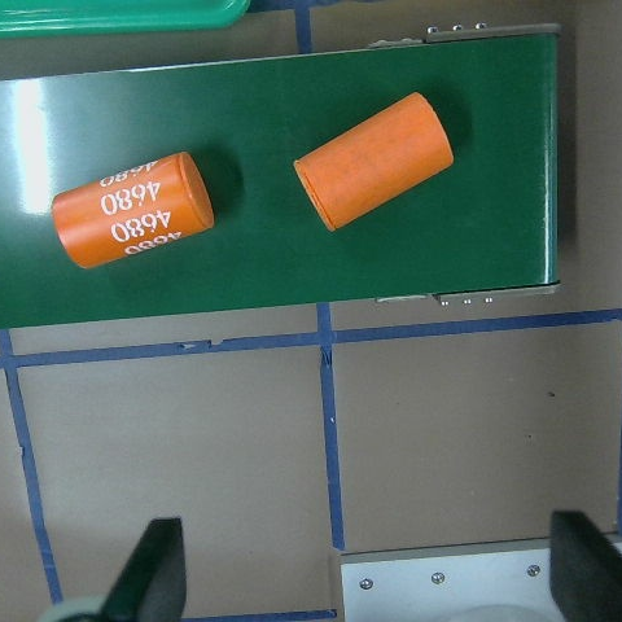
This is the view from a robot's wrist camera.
1. Would the orange cylinder at (136, 210) make it through a 90 millimetres-wide passage?
yes
2. How long does the orange cylinder at (136, 210) measure from end to end, in millimetres?
88 millimetres
3. Quick one: depth of the orange cylinder at (136, 210), in millimetres?
343 millimetres
